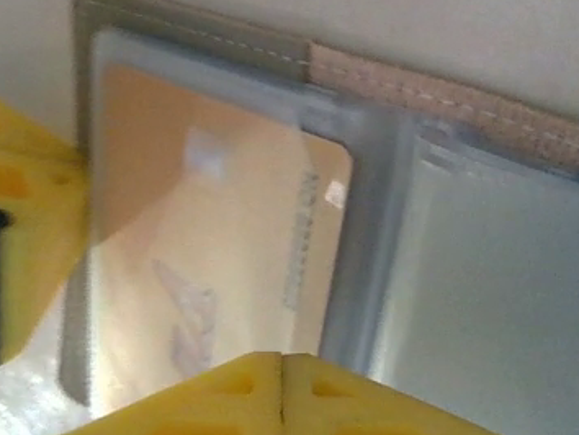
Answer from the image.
Depth of pixel (306, 71) from the viewer? I need it in metres. Digits only. 0.104
Now find how far pixel (10, 249) is from pixel (530, 378). I need it in metres. Digits only. 0.086
Looking at this photo, what's the depth of pixel (293, 304)? I need it in metres. Digits only. 0.117
Tell me the distance from the camera to pixel (530, 378). I need it in metres. Digits only. 0.097
Tell me the distance between pixel (303, 89) and pixel (293, 304). I need it in metres. Digits only. 0.039
